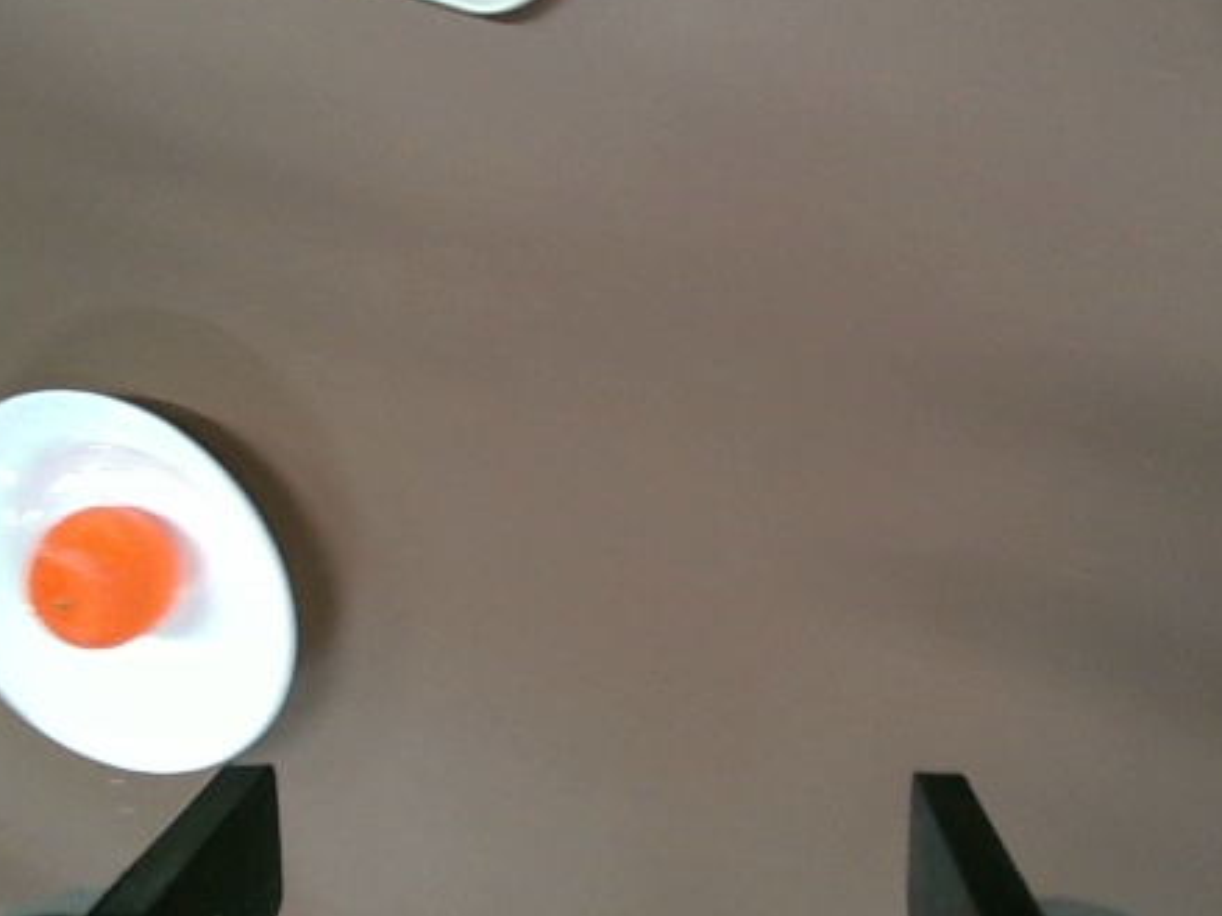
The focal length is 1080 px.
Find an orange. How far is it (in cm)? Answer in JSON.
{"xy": [107, 558], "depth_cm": 55.3}
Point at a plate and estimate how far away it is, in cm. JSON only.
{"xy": [162, 703], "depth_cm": 60.8}
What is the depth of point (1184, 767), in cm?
49.4
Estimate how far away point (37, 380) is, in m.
0.594
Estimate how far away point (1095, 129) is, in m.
0.430
